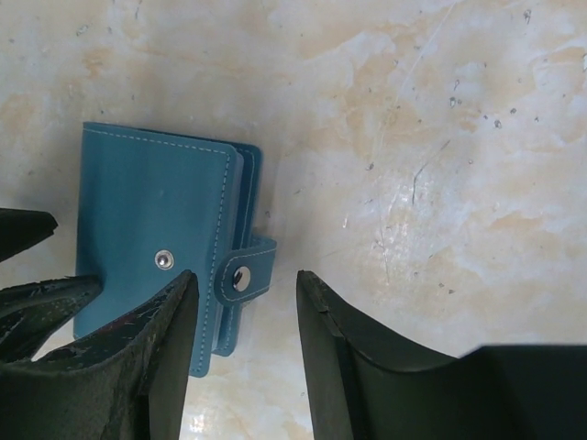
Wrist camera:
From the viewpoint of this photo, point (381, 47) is 169mm away.
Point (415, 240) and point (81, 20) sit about 180mm from each other.
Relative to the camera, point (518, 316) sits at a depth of 190mm.
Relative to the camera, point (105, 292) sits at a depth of 174mm.
